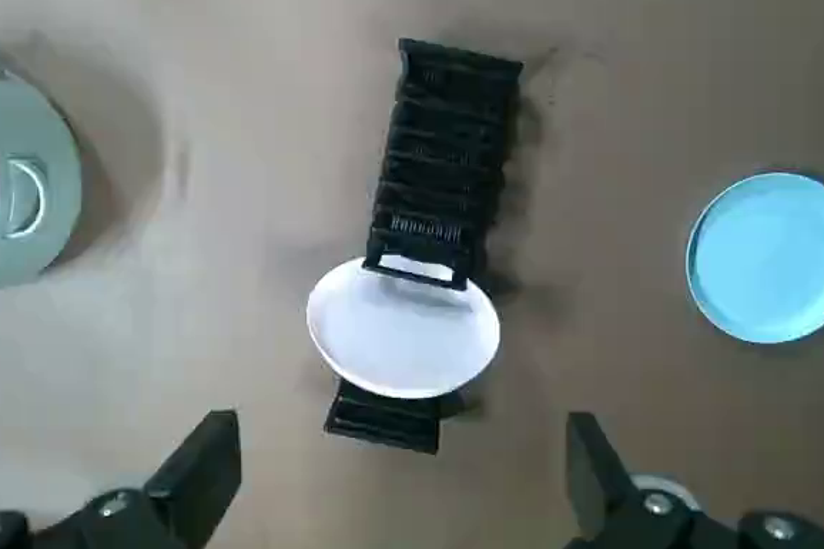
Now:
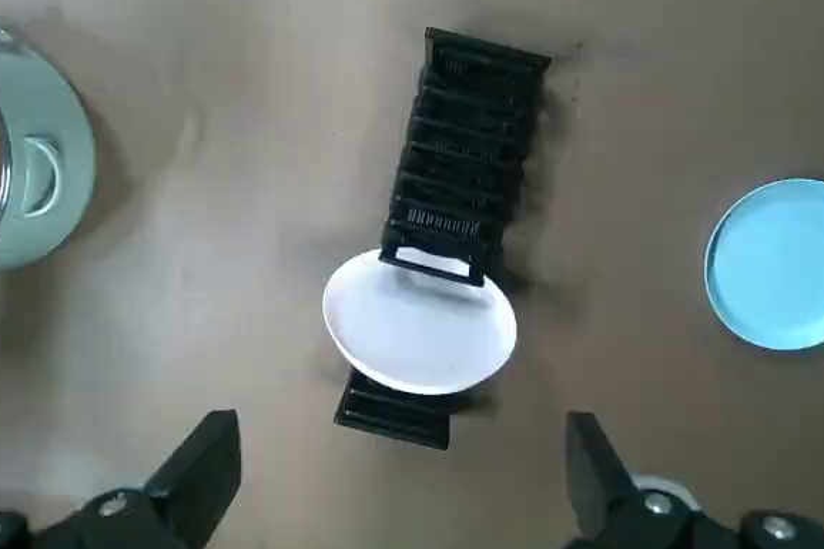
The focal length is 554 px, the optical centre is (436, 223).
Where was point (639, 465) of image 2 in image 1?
[635, 465]
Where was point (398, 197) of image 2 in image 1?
[380, 206]
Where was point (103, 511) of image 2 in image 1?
on the gripper
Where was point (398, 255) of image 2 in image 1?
[381, 263]
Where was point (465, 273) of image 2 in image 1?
[448, 278]
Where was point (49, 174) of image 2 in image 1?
[34, 195]
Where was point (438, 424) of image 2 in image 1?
[426, 428]
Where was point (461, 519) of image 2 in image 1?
[455, 524]
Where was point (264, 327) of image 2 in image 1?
[253, 339]
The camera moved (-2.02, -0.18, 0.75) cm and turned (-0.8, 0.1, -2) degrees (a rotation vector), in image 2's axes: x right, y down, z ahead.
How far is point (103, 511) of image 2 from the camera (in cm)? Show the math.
In image 1: it moves with the camera, so can't triangulate
Depth ≈ 9.4 cm
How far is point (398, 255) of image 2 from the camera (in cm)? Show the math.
In image 1: (381, 263)
Lens distortion: small
Corrected for the turn = (381, 263) rotated by (0.8, -0.1, 2) degrees = (379, 253)
Disparity in x = 379 − 398 = -19 px
Pixels from centre = 379 − 436 = -57 px
Depth = (focal length × move right − pixels from centre × move ahead) / disparity = (554 × (-2.02) − (-57) × 0.75) / (-19) = (-1119.08 − (-42.75)) / (-19) = -1076.33 / (-19) = 56.6 cm
